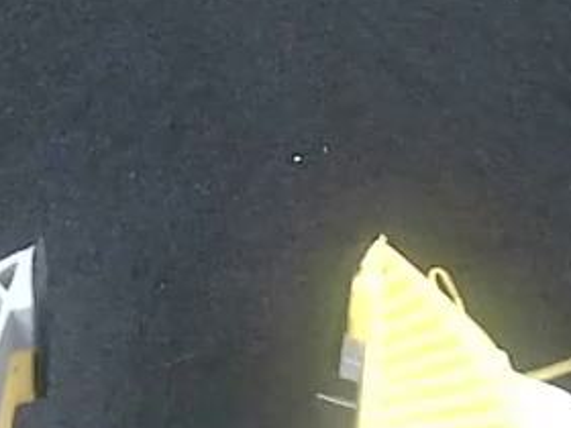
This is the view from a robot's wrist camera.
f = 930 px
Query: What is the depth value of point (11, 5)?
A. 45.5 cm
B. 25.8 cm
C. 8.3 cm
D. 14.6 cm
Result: B.
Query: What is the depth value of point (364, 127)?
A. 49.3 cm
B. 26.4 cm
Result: B.
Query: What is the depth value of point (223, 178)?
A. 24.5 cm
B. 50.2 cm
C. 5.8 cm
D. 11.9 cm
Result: A.
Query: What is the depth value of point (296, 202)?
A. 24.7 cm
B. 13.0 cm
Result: A.
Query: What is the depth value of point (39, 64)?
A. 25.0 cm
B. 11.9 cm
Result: A.
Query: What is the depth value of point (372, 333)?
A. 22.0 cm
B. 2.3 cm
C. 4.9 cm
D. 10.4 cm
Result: D.
